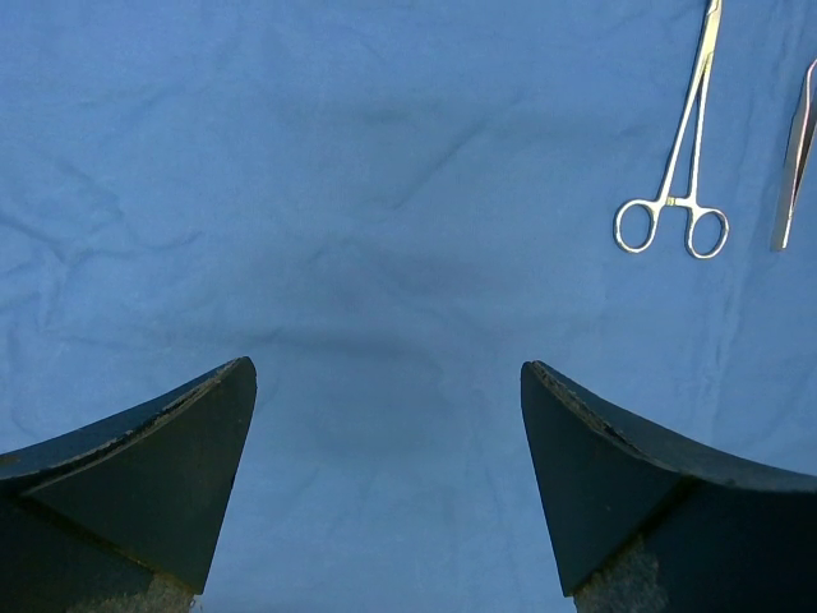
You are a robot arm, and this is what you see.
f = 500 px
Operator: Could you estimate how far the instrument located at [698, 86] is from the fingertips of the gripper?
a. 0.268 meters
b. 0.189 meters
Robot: a
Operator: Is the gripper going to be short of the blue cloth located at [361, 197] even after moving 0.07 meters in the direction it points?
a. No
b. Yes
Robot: b
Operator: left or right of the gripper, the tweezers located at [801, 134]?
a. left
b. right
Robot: b
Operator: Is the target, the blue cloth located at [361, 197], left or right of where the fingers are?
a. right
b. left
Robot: b
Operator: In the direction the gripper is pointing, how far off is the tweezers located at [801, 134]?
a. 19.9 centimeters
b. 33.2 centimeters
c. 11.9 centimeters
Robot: a
